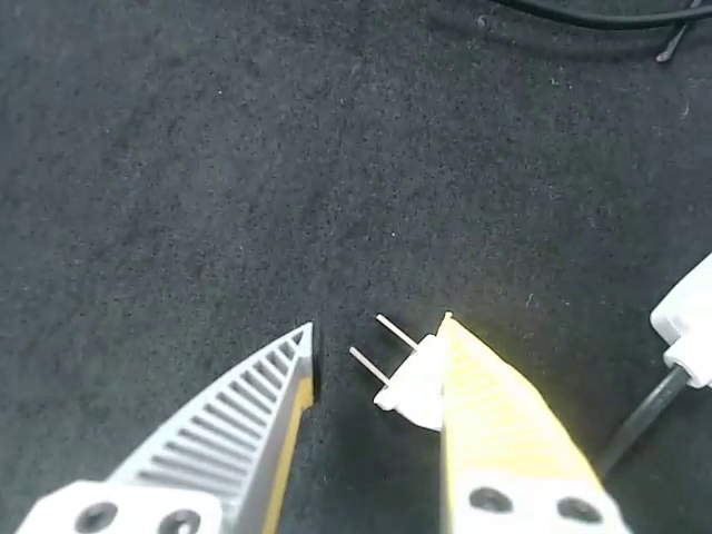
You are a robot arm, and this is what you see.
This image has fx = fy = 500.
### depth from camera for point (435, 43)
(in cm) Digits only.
17.1

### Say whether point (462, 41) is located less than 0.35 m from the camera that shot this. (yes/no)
Yes.

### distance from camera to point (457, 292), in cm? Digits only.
15.1

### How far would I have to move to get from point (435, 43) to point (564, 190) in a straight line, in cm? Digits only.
6.5

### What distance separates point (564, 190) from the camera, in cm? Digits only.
15.9

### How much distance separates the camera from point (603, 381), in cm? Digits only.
14.5

